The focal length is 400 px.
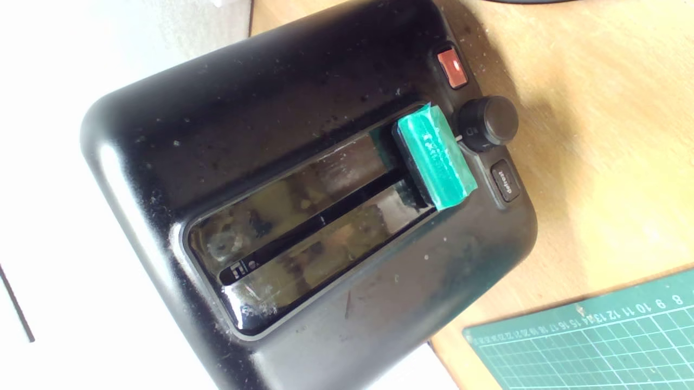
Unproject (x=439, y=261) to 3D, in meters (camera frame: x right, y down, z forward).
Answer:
(0.058, 0.031, 0.223)

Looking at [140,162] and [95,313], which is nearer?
[140,162]

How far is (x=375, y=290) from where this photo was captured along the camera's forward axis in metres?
0.20

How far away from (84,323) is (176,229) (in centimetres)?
43.1

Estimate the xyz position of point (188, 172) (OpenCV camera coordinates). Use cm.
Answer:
(-6.3, -1.4, 17.3)

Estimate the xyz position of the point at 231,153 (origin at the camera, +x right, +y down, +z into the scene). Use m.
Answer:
(-0.047, -0.023, 0.181)

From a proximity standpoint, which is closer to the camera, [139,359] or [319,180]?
[319,180]

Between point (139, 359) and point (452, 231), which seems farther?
point (139, 359)

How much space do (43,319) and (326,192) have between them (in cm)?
48.0

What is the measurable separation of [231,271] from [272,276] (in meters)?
0.02

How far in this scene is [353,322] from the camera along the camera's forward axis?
0.652 ft

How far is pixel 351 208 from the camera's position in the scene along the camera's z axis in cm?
20.0

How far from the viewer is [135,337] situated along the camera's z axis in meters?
0.51

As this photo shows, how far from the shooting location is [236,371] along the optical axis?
0.18 m

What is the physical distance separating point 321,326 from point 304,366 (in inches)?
0.76

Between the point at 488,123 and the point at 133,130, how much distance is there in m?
0.17

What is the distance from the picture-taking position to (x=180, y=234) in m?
0.17

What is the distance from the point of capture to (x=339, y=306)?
195 millimetres

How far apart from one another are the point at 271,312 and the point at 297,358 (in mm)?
26

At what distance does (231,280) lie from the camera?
0.17 metres

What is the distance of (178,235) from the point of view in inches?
6.59
